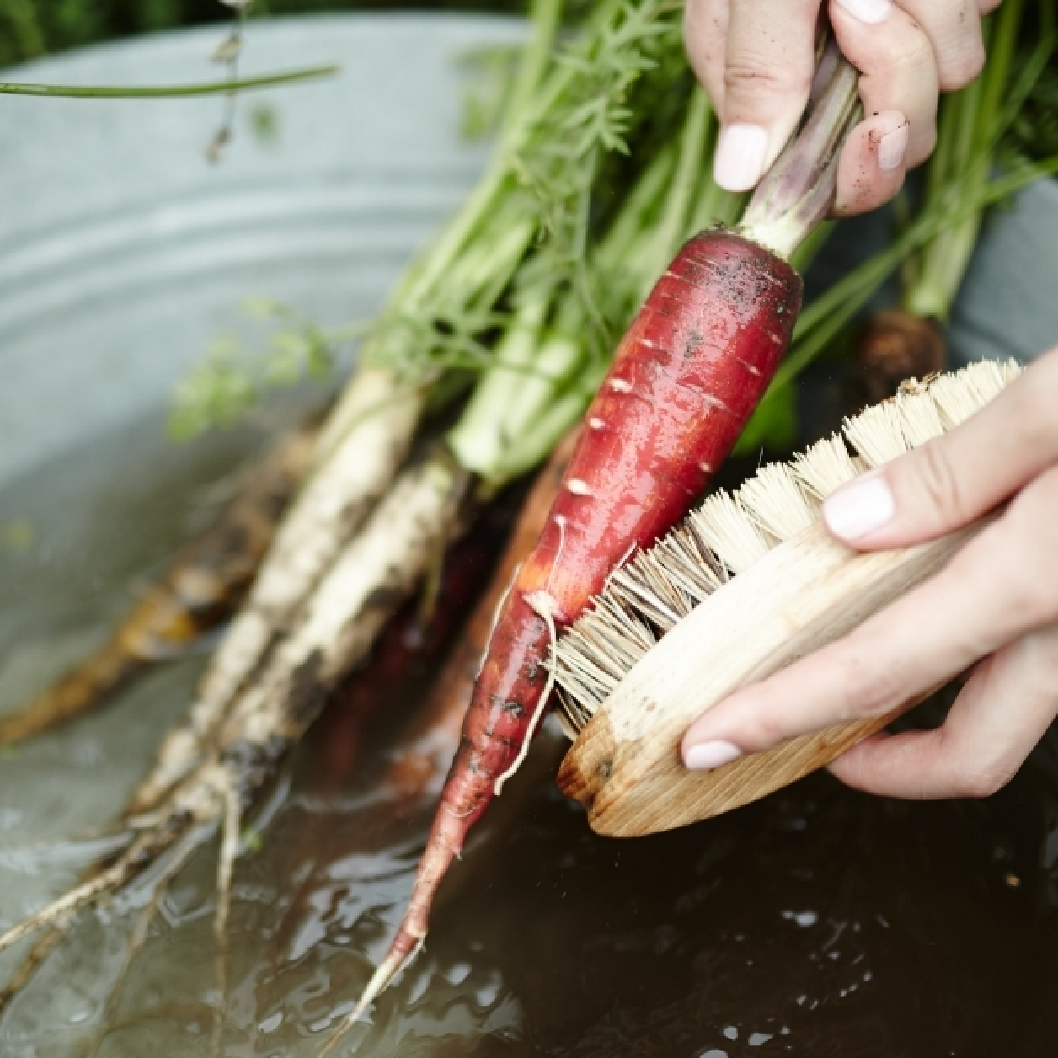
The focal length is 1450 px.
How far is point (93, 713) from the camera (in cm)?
42.4
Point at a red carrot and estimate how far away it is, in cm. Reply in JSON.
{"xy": [639, 465], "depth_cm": 33.1}
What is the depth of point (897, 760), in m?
0.314
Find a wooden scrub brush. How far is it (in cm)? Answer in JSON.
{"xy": [738, 620], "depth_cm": 28.3}
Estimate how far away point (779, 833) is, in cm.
35.9
